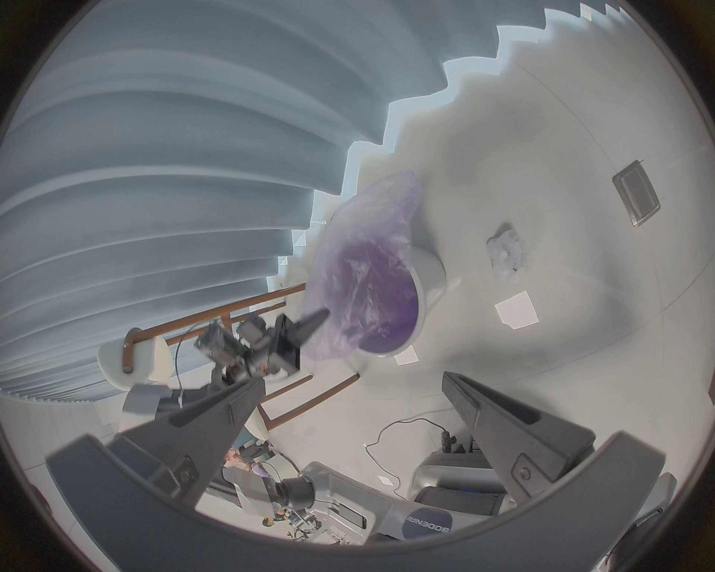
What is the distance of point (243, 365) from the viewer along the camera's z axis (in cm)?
30.5

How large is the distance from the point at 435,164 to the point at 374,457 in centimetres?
129.0

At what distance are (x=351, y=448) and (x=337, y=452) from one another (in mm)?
254

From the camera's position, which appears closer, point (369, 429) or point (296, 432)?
point (369, 429)

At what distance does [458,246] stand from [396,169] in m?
0.28

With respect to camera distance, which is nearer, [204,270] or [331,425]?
[204,270]

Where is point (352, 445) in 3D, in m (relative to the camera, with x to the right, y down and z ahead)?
(-0.025, 0.908, 0.923)

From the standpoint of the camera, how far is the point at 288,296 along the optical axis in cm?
97.3

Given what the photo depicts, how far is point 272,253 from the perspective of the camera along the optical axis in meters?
0.75

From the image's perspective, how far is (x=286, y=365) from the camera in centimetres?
24.7

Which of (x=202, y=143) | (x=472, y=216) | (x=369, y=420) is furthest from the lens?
(x=369, y=420)

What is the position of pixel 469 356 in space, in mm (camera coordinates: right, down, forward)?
(306, 188, 463)

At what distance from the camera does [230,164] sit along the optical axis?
31.3cm

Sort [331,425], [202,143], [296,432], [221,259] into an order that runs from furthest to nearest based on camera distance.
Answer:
[296,432]
[331,425]
[221,259]
[202,143]

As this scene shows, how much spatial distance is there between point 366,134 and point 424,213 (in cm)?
25.7

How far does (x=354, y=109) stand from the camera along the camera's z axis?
1.133 feet

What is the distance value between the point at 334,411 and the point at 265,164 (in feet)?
3.68

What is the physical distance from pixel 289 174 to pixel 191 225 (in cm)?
28.7

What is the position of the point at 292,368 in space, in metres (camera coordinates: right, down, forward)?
(-0.090, 0.113, 0.252)

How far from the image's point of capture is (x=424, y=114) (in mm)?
398

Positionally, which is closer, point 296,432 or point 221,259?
point 221,259

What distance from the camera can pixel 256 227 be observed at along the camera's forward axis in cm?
54.5

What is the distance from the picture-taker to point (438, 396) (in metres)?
0.54
